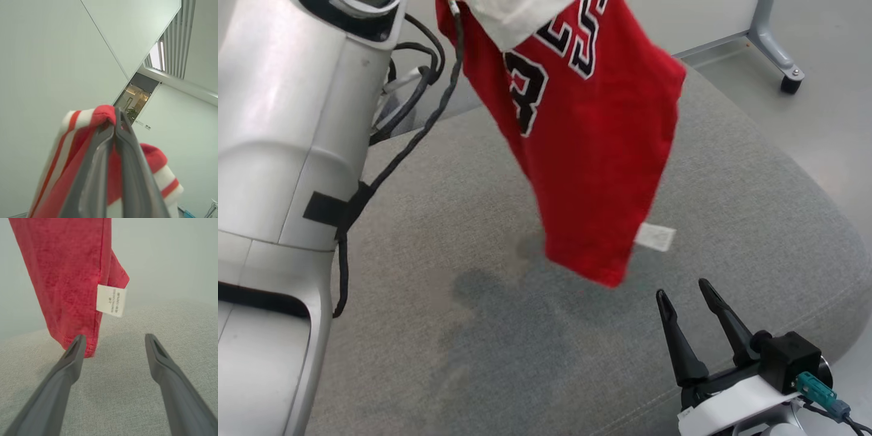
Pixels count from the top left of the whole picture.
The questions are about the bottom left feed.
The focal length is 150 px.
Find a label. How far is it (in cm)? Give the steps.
Location: (111, 300)
Edges: (108, 314), (112, 287)
Apparent size = sqrt((112 - 108)**2 + (314 - 287)**2) = 27 px
Real size ~ 2.6 cm
Depth = focal length * real size / apparent size = 150 * 2.6 / 27 = 14.4 cm
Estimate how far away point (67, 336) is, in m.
0.173
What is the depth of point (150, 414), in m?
0.210
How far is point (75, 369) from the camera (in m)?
0.085
